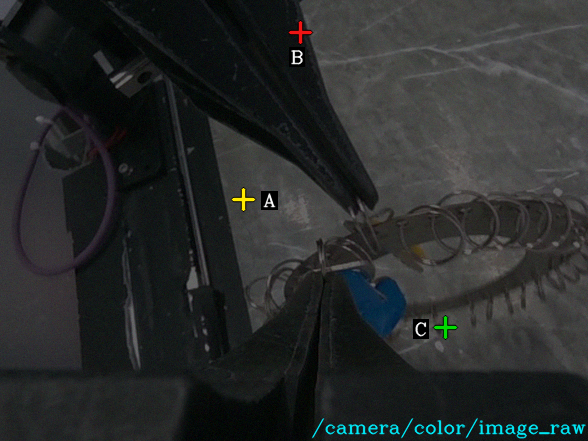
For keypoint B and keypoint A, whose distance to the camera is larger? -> keypoint A
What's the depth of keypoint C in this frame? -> 13.3 inches
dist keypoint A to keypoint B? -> 12.2 inches
